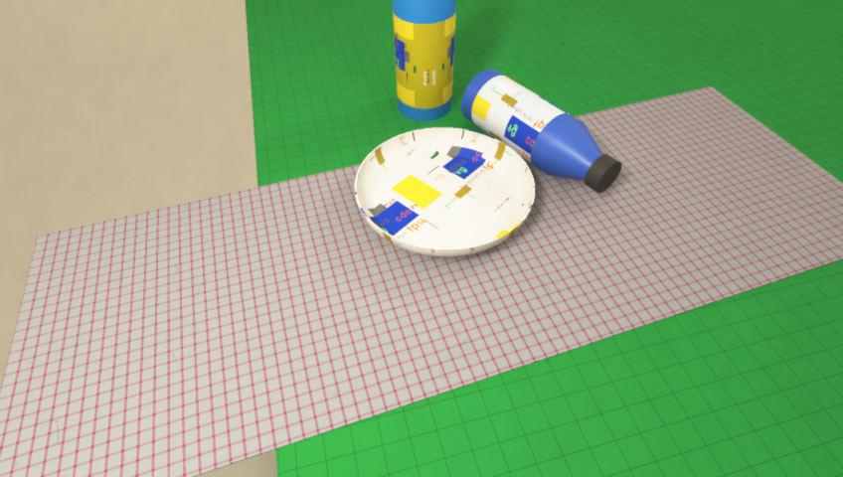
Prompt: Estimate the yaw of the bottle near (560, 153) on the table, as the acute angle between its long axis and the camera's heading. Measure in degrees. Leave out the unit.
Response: 37

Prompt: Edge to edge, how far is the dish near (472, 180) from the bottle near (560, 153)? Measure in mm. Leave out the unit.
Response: 8

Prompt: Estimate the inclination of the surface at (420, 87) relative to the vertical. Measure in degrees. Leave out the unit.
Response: 0

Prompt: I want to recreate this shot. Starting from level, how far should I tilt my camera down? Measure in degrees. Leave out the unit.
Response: 49

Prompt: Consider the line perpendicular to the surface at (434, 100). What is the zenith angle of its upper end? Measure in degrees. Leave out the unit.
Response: 90

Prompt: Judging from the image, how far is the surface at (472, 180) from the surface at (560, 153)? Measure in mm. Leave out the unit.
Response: 78

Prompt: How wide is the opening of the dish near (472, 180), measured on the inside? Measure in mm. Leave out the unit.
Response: 145

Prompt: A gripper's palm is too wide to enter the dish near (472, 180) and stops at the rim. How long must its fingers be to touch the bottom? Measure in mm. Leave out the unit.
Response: 21

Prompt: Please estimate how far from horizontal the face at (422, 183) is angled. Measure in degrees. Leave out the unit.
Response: 0

